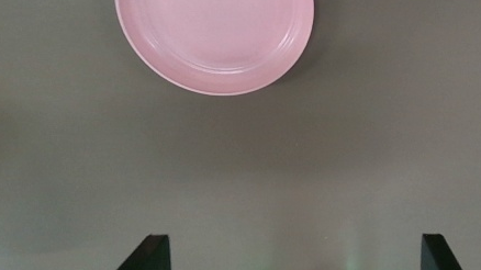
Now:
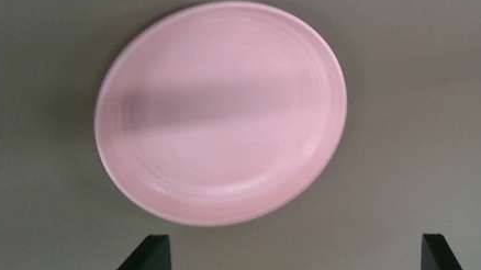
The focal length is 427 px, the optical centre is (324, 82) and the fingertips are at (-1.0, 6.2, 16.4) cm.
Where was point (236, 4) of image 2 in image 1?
out of view
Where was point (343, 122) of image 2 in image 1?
[312, 16]
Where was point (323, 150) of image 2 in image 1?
[300, 41]
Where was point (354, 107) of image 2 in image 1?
[332, 5]
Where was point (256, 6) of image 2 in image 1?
out of view
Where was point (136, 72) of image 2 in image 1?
out of view
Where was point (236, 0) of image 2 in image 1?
out of view
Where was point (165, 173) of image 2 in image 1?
[168, 43]
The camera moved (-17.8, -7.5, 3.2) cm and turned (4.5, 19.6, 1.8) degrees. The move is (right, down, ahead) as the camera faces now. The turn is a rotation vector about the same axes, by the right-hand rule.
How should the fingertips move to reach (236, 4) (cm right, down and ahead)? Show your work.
Same point in image 1: out of view, so can't triangulate
Estimated depth ≈ 31.1 cm
Right of the camera = (x − centre x) × depth ÷ focal length = (236 − 324) × 31.1 ÷ 427 = -6.4 cm
Down from the camera = (y − centre y) × depth ÷ focal length = (4 − 82) × 31.1 ÷ 427 = -5.7 cm
From the fingertips = (right, down, depth) − fingertips = (-6.4, -5.7, 31.1) − (-1.0, 6.2, 16.4) = (-5.4, -11.9, 14.7) cm
Would closing now pinch that exact spot? no
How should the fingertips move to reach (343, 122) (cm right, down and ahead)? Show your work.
Same point in image 1: (312, 16)
Lens distortion: small
Without the rotation = (312, 16) rotated by (-4.5, -19.6, -1.8) degrees = (157, 50)
Shift in x = 157 − 343 = -186 px
Pixels from centre = 157 − 324 = -167 px
Depth = (focal length × move right − pixels from centre × move ahead) ÷ shift = (427 × (-17.8) − (-167) × 3.2) ÷ (-186) = (-7600.6 − (-534.4)) ÷ (-186) = -7066.2 ÷ (-186) = 38.0 cm
Right of the camera = (x − centre x) × depth ÷ focal length = (343 − 324) × 38.0 ÷ 427 = 1.7 cm
Down from the camera = (y − centre y) × depth ÷ focal length = (122 − 82) × 38.0 ÷ 427 = 3.6 cm
From the fingertips = (right, down, depth) − fingertips = (1.7, 3.6, 38.0) − (-1.0, 6.2, 16.4) = (2.7, -2.6, 21.6) cm
Would closing now pinch that exact spot? no
